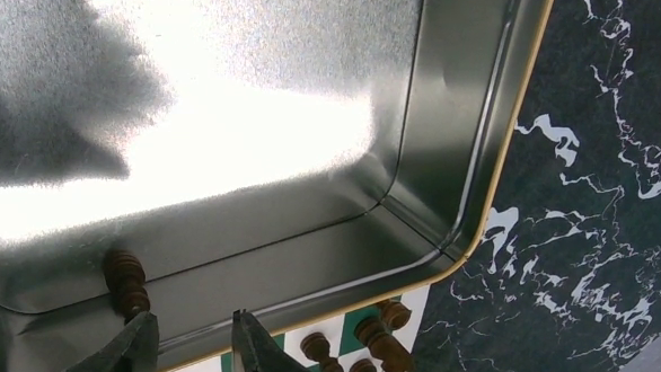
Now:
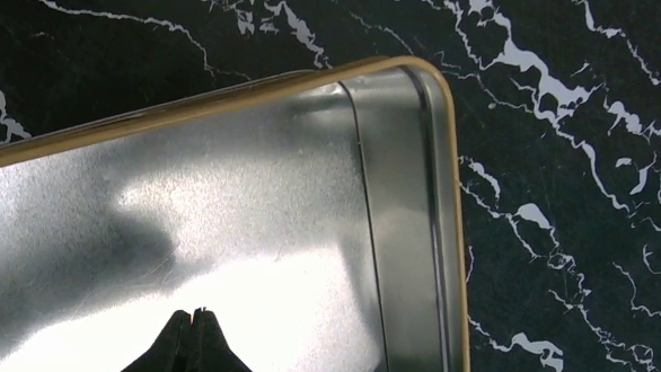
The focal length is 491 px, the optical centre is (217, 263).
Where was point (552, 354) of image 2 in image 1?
[568, 144]
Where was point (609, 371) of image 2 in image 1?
[615, 171]
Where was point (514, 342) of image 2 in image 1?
[536, 124]
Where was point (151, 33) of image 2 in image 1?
out of view
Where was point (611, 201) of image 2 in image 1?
out of view
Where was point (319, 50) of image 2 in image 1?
out of view
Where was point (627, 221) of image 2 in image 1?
out of view
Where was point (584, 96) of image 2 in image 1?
out of view
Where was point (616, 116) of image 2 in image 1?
out of view
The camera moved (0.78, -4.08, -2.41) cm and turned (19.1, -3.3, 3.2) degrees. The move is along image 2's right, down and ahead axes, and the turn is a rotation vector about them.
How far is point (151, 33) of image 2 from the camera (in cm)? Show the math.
In image 1: out of view, so can't triangulate
Depth by eye ≈ 16.8 cm
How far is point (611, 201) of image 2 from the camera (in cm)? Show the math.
In image 1: out of view, so can't triangulate
Depth by eye ≈ 26.5 cm
